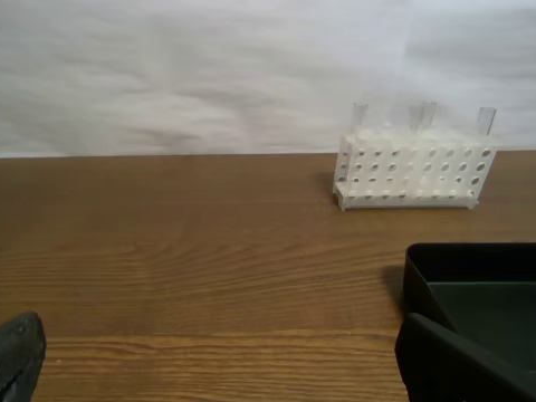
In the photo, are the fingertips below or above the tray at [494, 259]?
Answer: In the photo, the fingertips are below the tray at [494, 259].
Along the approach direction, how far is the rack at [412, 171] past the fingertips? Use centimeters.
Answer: Along the tool axis, the rack at [412, 171] sits beyond the tool tip by 36.6 cm.
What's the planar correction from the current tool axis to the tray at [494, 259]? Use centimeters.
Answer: The in-plane displacement from the gripper axis to the tray at [494, 259] amounts to 25.2 cm right and 12.3 cm down.
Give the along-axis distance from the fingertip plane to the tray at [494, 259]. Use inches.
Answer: The axial distance from the jaws to the tray at [494, 259] is 8.4 in.
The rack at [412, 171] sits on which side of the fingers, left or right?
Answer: To reach the rack at [412, 171], the hand has to go right.
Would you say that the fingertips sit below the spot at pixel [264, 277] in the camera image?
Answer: Yes.
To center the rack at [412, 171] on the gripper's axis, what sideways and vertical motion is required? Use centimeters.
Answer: To center the rack at [412, 171] on the tool axis, the gripper moves 23.8 cm right and 9.5 cm down.
